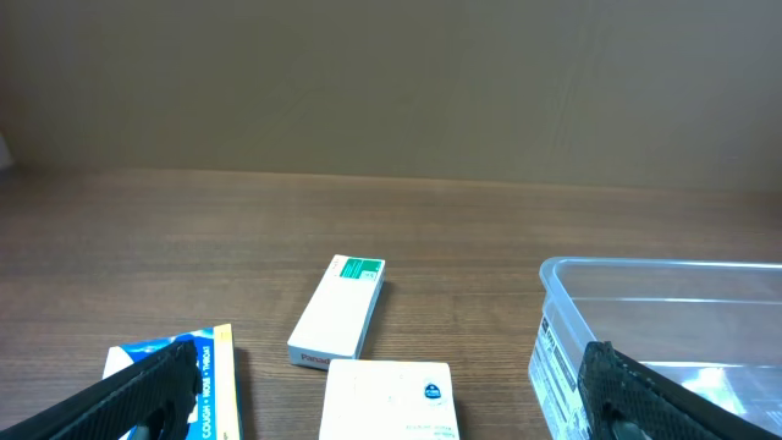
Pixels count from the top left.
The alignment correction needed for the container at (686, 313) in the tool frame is 22.3 cm right and 12.1 cm down.
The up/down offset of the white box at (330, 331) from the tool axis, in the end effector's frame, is 13.5 cm down.
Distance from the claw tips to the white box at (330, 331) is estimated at 21.6 cm.
